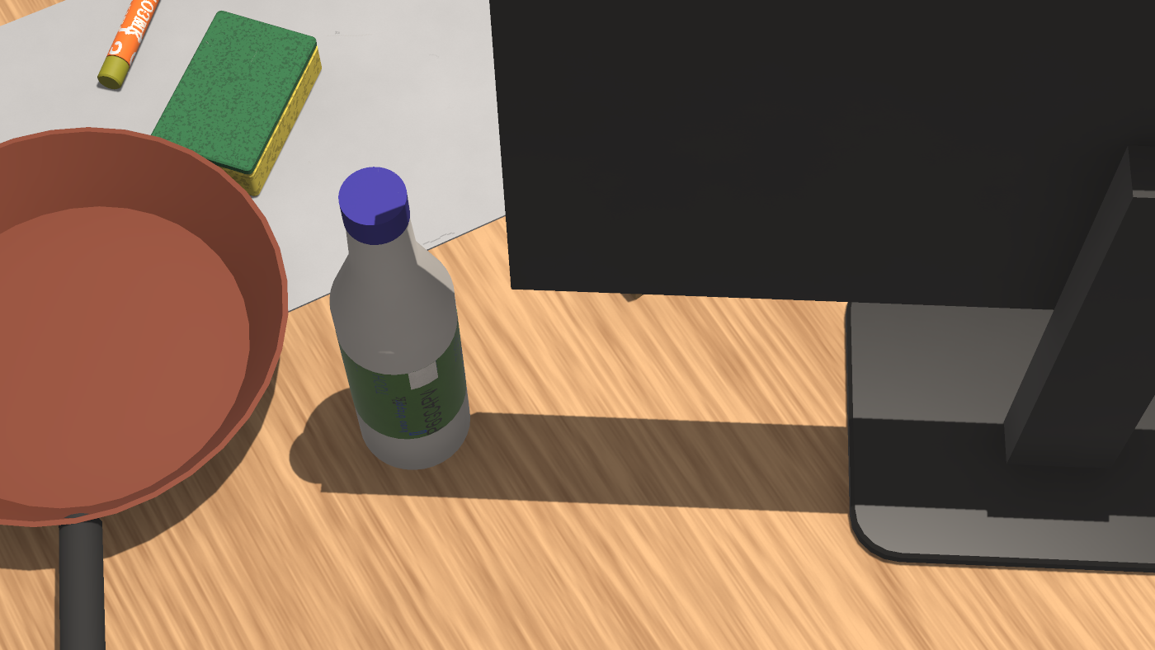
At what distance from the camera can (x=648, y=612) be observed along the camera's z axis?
39.25 inches

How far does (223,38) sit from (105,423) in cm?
24.1

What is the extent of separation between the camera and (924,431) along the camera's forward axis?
3.388 feet

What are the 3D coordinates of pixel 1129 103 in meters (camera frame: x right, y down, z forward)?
(0.220, -0.089, 0.772)

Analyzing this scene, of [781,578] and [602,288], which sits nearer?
[602,288]

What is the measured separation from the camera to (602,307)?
1080 millimetres

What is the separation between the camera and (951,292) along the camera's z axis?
0.916 meters

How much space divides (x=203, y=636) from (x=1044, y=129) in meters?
0.495

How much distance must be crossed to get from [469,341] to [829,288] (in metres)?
0.238

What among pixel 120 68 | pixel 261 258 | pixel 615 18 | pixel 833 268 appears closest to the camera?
pixel 615 18

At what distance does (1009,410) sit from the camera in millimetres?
1021

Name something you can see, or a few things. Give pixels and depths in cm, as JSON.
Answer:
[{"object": "bottle", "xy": [398, 329], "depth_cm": 90.3}]

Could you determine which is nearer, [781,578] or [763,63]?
[763,63]

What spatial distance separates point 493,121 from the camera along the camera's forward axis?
44.74 inches

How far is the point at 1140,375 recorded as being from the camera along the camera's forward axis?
3.035ft

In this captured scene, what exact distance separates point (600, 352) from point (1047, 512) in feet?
0.832

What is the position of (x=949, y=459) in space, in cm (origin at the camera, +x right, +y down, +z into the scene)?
(19.8, 7.1, 102.5)

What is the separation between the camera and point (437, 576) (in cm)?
100.7
